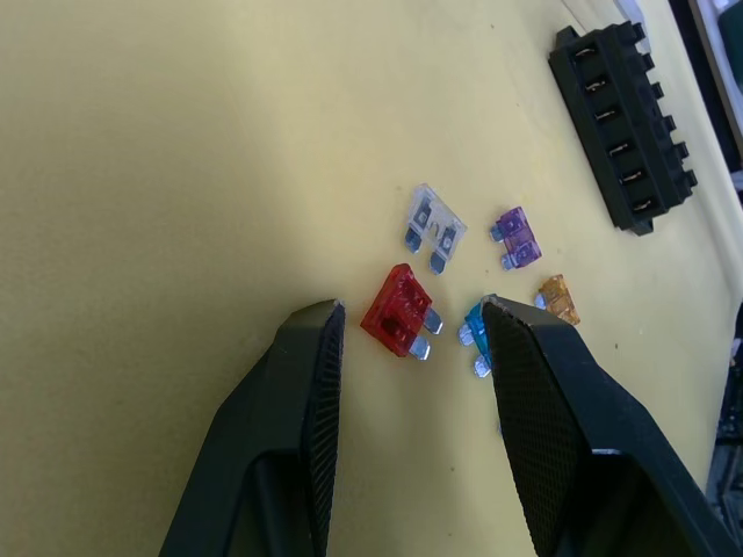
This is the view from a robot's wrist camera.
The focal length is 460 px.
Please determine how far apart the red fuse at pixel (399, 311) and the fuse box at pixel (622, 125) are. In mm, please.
About 175 mm.
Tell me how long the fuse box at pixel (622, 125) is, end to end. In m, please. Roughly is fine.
Maybe 0.09 m.
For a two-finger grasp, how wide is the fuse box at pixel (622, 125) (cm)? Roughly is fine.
Something like 4 cm.
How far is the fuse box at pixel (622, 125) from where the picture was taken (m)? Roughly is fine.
Roughly 0.21 m from the viewpoint.
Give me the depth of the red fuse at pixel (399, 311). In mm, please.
Maybe 106 mm.
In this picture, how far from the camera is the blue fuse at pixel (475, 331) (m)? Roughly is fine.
That's 0.12 m.
